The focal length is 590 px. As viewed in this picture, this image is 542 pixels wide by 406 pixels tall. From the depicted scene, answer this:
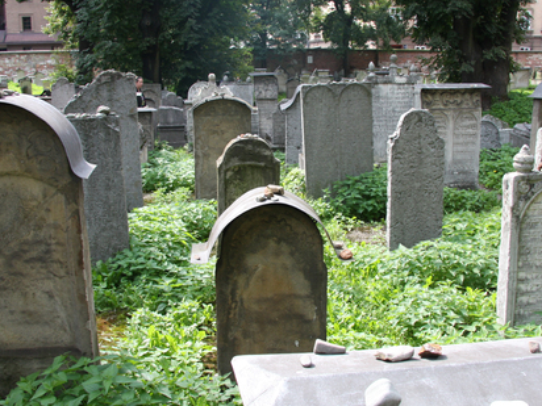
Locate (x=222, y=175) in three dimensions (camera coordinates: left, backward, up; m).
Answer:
(0.53, -6.58, 0.31)

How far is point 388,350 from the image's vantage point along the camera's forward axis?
253cm

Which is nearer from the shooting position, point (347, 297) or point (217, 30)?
point (347, 297)

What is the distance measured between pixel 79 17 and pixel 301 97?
17.0 m

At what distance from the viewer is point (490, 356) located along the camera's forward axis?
8.14 ft

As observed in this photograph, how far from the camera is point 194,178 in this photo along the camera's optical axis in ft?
33.8

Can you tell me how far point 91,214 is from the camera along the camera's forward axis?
6.35 metres

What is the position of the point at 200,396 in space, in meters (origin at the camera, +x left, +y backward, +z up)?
(0.41, -3.48, -1.12)

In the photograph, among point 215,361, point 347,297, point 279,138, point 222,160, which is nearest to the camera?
point 215,361

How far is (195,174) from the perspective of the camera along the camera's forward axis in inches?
376

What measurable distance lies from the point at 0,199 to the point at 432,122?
15.8 feet

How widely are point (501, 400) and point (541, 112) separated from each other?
8.64 metres

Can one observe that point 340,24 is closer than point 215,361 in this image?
No

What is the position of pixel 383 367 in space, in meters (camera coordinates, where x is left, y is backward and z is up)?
(-0.45, -2.39, -0.66)

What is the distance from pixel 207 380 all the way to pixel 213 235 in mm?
916

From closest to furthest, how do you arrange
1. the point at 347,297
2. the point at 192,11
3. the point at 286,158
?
the point at 347,297
the point at 286,158
the point at 192,11

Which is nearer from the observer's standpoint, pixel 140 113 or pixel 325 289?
pixel 325 289

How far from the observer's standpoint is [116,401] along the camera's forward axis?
319 cm

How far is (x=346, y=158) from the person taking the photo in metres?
9.62

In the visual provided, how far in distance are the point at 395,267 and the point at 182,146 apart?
10516 mm

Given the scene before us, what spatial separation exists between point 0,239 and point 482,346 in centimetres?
279

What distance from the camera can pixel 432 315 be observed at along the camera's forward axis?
4601 mm

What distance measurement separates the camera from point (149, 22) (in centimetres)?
2329
